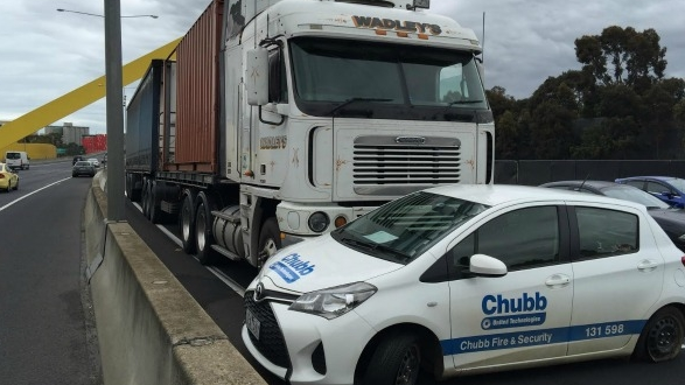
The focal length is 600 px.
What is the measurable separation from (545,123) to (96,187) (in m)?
30.6

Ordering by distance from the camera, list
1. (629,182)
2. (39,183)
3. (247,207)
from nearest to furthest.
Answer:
(247,207) < (629,182) < (39,183)

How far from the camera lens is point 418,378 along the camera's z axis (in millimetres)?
4583

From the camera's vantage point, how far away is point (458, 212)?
4732 millimetres

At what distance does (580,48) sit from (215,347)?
136 ft

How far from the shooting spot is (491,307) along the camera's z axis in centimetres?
428

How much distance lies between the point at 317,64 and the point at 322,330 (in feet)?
11.1

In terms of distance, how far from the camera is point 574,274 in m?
4.61

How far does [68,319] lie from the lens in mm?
6823

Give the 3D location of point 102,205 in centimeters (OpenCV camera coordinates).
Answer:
(-445, 25, 1109)

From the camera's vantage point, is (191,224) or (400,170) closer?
(400,170)

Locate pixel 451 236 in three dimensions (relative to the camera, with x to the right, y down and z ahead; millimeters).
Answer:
(787, 317, 4367)

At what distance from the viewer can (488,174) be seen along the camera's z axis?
724cm

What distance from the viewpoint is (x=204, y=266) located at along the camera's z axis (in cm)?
947

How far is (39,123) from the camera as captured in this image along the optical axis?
184 ft

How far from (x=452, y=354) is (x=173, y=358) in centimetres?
199

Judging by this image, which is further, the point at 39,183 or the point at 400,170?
the point at 39,183

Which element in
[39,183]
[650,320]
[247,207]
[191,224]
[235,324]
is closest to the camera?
[650,320]

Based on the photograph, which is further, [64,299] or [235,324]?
[64,299]

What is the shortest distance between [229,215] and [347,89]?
117 inches

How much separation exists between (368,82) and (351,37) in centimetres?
51

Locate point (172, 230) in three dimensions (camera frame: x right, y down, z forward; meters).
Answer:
(-4.02, 0.90, 14.17)

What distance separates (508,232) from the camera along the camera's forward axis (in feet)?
15.0
